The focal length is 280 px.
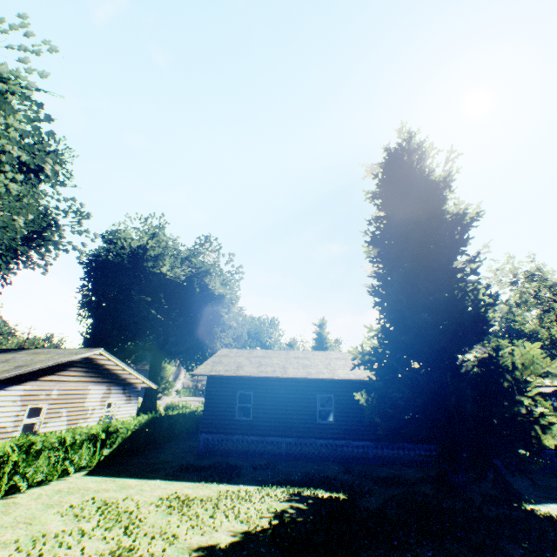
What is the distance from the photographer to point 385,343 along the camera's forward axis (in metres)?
14.1

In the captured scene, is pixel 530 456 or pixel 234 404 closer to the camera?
pixel 530 456

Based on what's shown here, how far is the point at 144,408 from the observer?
3369 centimetres

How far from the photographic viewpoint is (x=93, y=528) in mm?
7906

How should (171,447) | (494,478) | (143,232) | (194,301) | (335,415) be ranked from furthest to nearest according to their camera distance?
(194,301)
(143,232)
(171,447)
(335,415)
(494,478)

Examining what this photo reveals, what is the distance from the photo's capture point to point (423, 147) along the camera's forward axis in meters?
17.8

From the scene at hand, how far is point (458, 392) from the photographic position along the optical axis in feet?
38.2

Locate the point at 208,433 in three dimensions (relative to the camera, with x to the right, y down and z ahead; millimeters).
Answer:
(-4265, 9457, 16953)

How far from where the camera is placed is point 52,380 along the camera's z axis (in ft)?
50.5

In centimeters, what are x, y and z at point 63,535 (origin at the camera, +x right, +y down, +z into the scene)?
(-581, 693, 751)

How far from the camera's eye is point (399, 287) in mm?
13859

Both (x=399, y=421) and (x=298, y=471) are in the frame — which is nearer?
(x=399, y=421)

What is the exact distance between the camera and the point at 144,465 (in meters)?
14.2

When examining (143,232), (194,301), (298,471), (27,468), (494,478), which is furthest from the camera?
(194,301)

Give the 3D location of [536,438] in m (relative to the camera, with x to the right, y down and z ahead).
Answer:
(10.34, 6.40, 11.16)

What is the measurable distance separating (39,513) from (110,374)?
1113cm

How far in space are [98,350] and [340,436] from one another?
52.0 ft

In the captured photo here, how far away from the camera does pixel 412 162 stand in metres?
16.4

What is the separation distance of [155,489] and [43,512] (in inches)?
138

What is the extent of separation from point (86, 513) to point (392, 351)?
13.5m

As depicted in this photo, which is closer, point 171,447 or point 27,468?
point 27,468

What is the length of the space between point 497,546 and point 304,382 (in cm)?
1094

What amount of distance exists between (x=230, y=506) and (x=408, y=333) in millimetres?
10499
